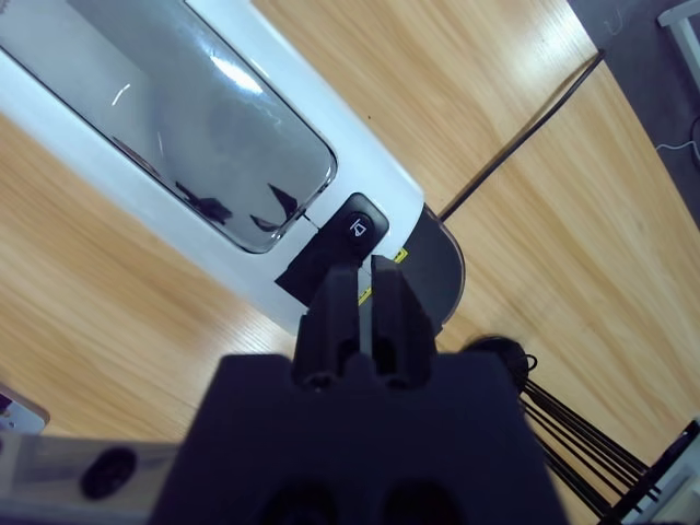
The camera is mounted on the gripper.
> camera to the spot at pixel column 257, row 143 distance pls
112 mm.
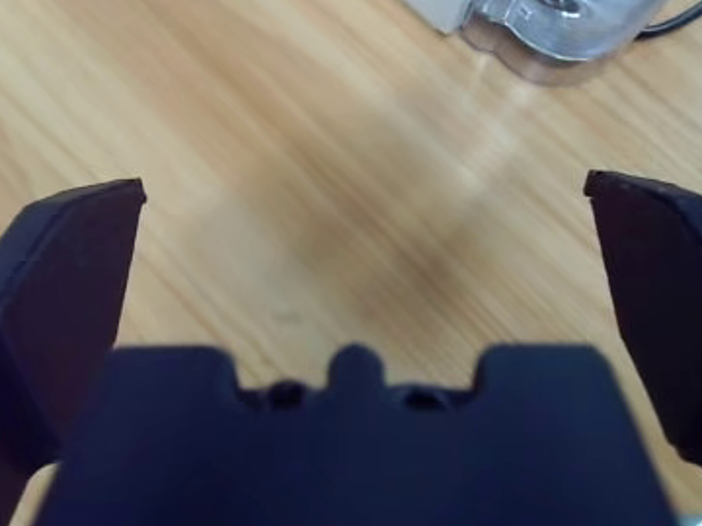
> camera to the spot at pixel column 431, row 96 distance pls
275 mm.
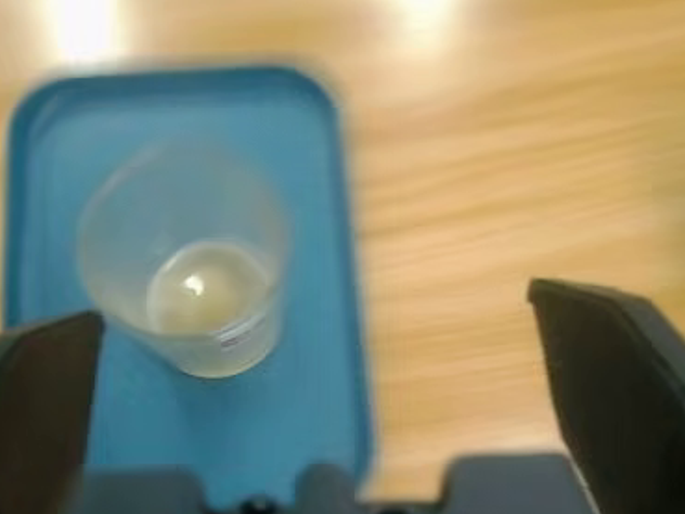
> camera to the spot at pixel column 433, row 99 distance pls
325 mm.
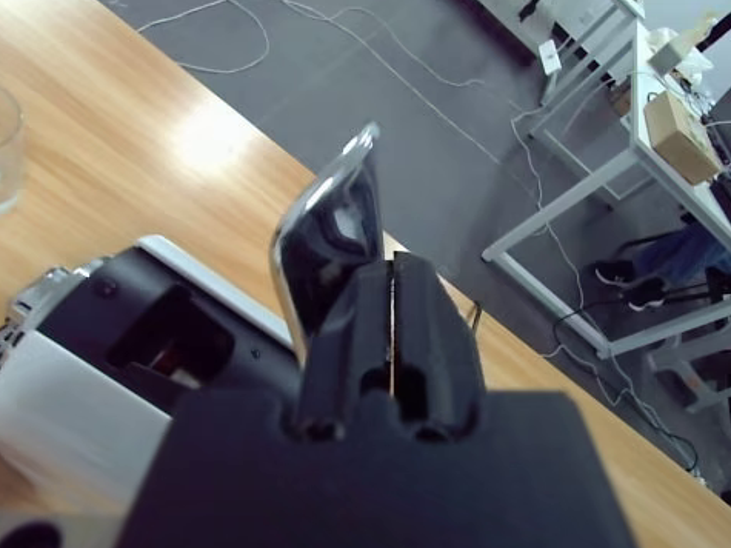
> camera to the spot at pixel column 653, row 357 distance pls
2155 mm.
